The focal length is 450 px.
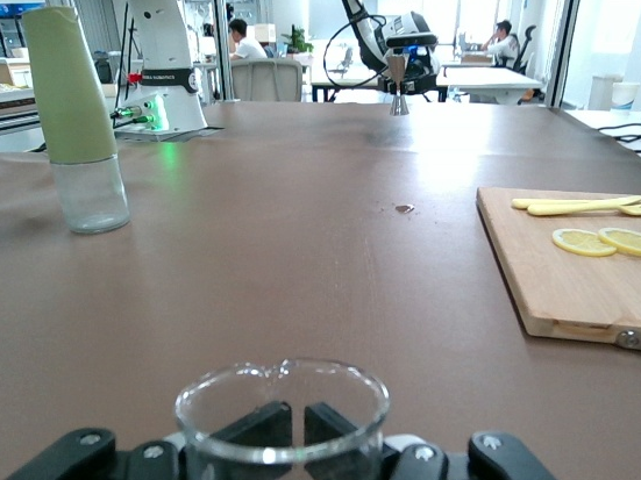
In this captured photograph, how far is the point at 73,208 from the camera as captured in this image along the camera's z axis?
512 millimetres

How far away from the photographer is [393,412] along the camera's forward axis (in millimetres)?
261

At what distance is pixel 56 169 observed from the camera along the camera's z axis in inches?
19.54

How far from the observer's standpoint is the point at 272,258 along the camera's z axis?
0.456 m

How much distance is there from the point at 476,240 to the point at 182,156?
2.010 feet

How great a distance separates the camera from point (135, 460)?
0.352 feet

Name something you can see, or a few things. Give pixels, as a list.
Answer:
- clear glass beaker (282, 432)

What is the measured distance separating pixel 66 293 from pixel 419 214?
1.295 feet

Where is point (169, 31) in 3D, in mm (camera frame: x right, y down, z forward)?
(-323, -445, 974)

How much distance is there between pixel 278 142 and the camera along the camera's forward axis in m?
0.995

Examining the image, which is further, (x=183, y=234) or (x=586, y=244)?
(x=183, y=234)

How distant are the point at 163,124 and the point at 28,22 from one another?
614mm

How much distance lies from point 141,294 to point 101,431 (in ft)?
0.999

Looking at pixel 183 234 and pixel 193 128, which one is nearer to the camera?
pixel 183 234

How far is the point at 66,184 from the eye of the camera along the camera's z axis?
1.647 ft

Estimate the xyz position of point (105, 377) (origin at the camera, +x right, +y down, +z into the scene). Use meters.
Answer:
(-0.140, 0.090, 0.295)

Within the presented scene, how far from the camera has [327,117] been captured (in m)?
1.309

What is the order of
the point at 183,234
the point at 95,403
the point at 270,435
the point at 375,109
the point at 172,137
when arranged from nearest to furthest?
the point at 270,435 < the point at 95,403 < the point at 183,234 < the point at 172,137 < the point at 375,109
